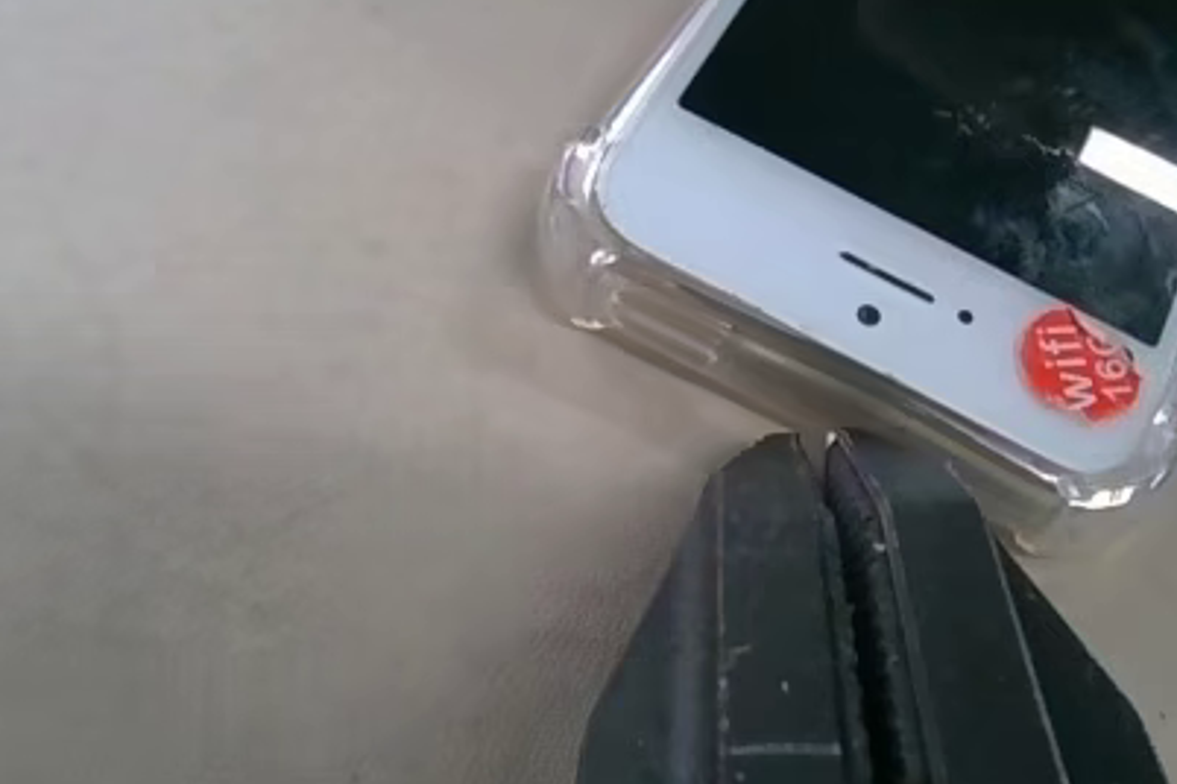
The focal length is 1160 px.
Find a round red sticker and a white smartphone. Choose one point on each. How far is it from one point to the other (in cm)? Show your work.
Round red sticker: at (1078, 370), depth ≈ 10.7 cm
White smartphone: at (955, 127), depth ≈ 11.6 cm
Difference across the image ≈ 2.7 cm
Depth difference = 11.6 − 10.7 = 0.9 cm
Distance = √(difference across the image² + depth difference²) = √(2.7² + 0.9²) = 2.8 cm
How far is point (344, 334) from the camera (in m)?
0.10
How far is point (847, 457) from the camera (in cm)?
9.1
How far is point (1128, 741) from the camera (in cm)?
6.2
